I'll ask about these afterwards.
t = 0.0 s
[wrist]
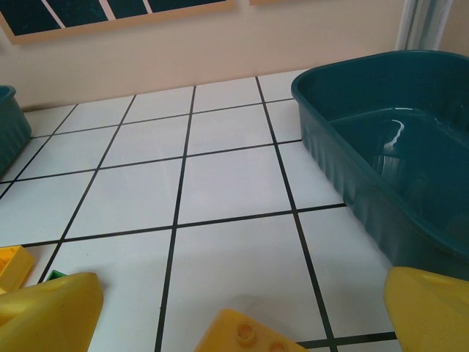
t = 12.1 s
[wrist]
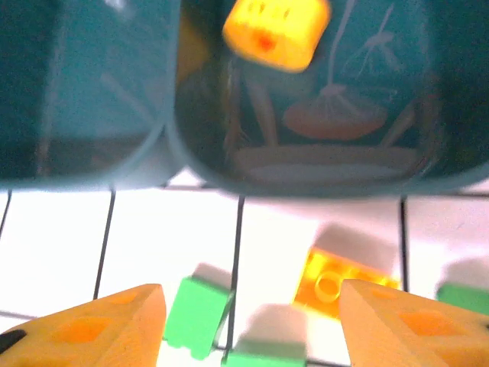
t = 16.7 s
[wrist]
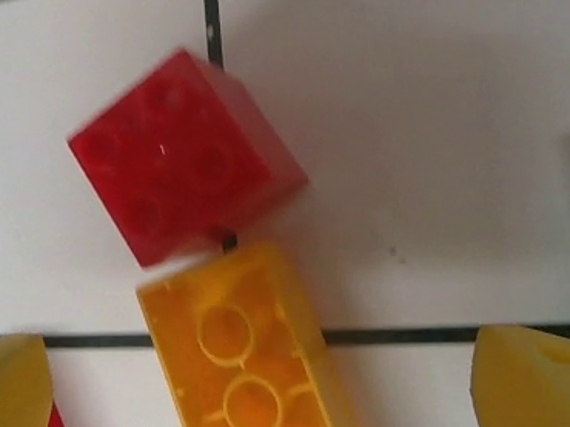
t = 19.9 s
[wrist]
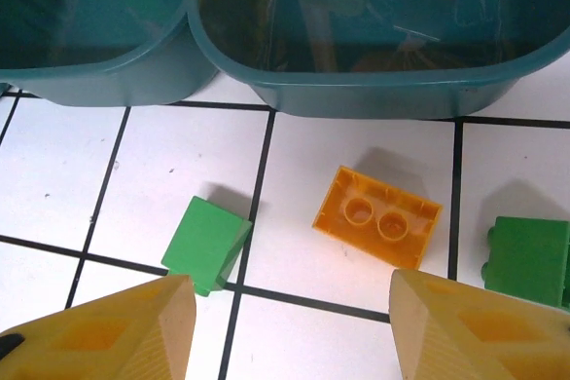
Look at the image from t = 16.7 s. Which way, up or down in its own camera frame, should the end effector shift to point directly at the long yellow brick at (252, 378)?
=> Camera frame says down.
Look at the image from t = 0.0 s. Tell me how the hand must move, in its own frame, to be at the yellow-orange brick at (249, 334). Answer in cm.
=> 0.5 cm to the right, 4.9 cm down and 1.7 cm forward to reach the yellow-orange brick at (249, 334).
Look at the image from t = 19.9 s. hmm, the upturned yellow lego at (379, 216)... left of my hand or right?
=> From what I can see, right.
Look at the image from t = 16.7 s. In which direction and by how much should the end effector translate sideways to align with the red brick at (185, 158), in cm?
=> Roughly 1.4 cm to the left for the red brick at (185, 158).
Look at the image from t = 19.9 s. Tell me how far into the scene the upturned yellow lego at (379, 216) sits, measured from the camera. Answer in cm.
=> About 16.9 cm from the camera.
